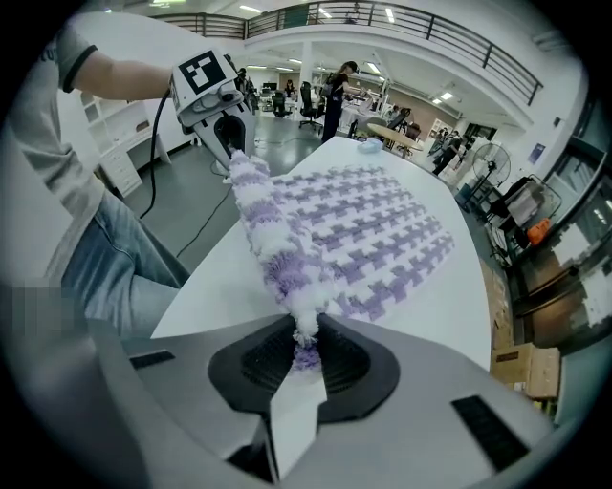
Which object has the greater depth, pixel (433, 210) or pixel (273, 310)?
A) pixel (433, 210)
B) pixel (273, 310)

A

